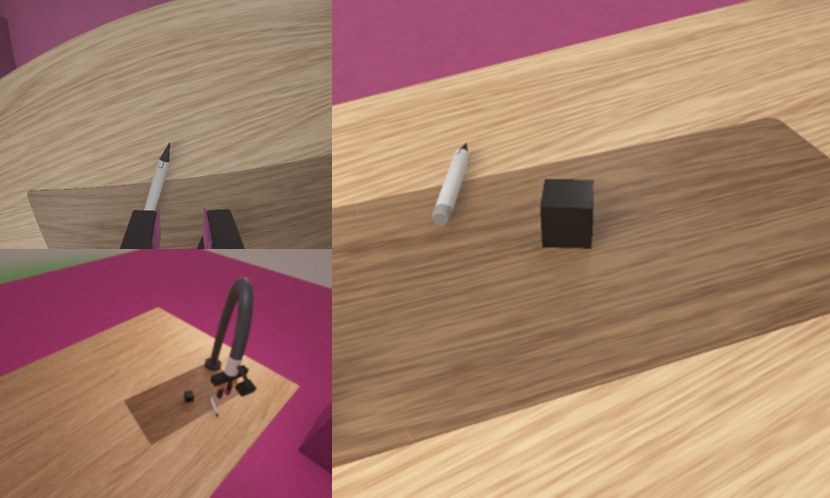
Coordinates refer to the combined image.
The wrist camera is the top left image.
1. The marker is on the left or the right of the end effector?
Left
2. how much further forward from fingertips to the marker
14.4cm
